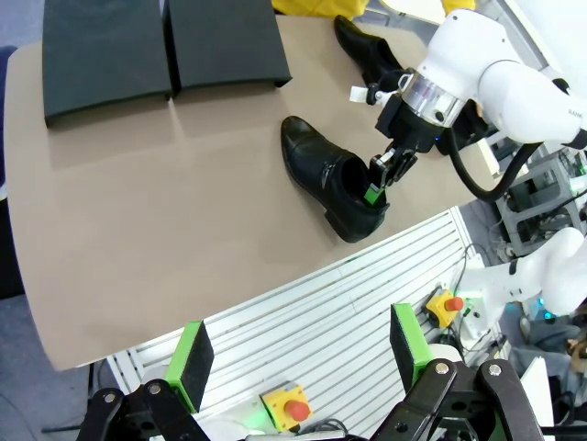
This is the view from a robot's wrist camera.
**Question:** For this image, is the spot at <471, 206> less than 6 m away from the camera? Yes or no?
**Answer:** yes

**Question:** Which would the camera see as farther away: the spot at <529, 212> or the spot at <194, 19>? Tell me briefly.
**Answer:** The spot at <529, 212> is the farther one.

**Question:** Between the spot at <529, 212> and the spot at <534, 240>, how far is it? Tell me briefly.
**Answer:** 0.311 m

